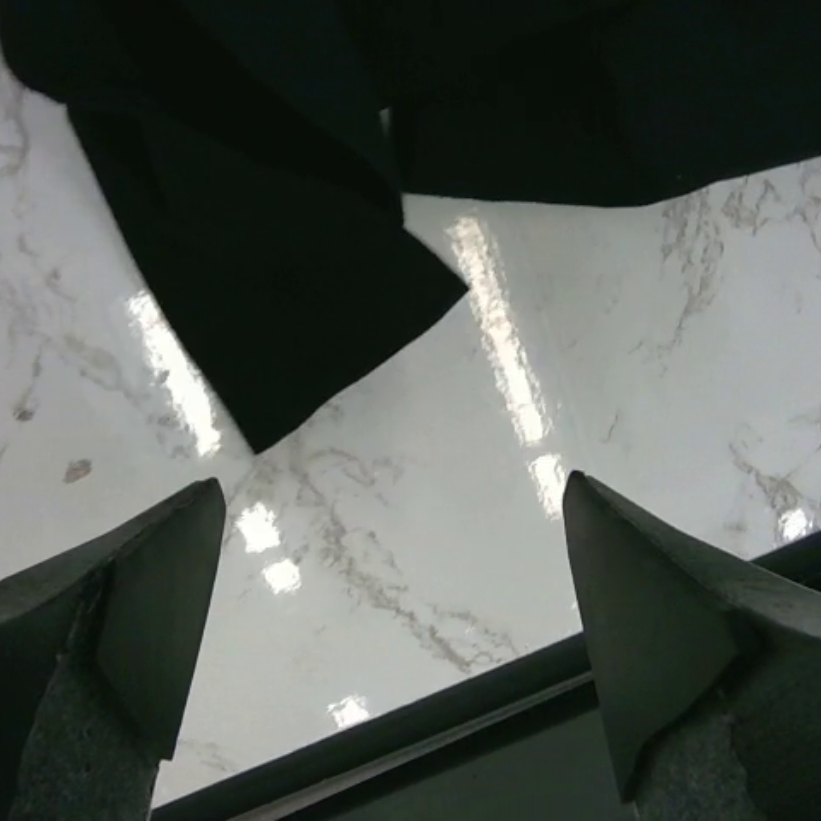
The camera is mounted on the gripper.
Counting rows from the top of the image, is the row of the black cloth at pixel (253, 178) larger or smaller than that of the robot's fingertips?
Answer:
Smaller.
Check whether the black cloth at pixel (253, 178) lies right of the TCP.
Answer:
No.
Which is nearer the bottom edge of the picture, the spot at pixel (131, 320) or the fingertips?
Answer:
The fingertips.
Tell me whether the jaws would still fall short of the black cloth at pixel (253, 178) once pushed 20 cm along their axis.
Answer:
No.
